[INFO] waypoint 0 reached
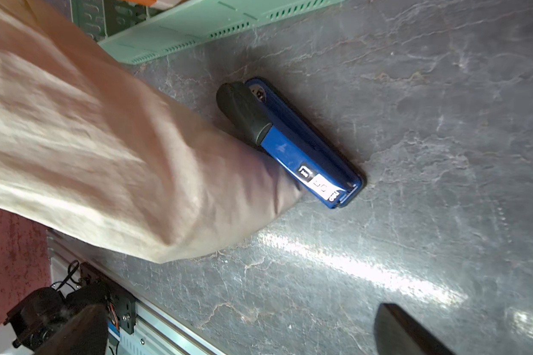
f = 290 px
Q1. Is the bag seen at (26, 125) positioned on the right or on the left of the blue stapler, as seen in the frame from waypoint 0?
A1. Left

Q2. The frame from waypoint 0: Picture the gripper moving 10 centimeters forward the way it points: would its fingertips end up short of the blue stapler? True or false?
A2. True

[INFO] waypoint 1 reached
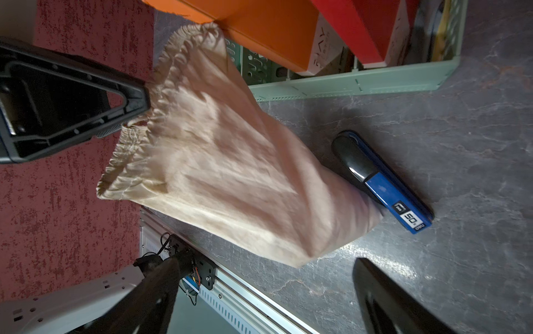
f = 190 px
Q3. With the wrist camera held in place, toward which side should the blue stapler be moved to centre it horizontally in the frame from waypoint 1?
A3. Left

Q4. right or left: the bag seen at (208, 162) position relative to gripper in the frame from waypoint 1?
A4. Left

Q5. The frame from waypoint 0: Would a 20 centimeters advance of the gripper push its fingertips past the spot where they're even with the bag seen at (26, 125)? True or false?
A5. True

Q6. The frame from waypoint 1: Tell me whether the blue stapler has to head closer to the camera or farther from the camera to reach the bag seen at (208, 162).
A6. Closer

